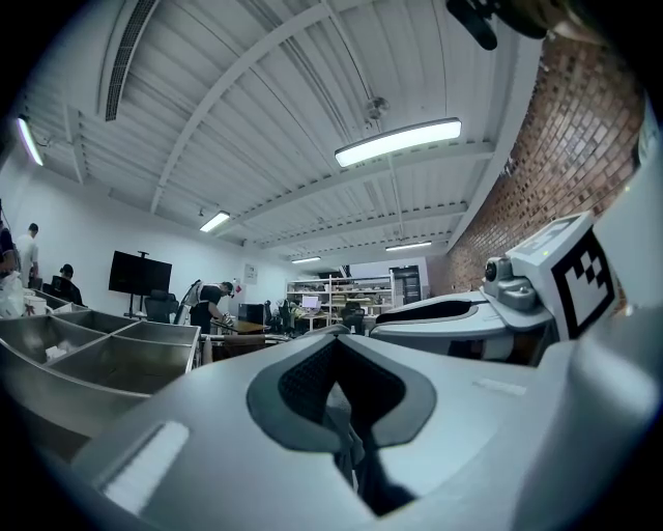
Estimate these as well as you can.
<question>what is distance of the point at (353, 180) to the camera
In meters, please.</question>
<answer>2.12 m.</answer>
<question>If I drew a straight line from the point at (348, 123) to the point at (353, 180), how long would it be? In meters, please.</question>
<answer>0.79 m.</answer>
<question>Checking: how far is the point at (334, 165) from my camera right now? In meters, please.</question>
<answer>2.05 m.</answer>
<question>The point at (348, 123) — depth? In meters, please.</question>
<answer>1.46 m.</answer>
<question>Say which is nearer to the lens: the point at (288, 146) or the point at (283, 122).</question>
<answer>The point at (283, 122).</answer>
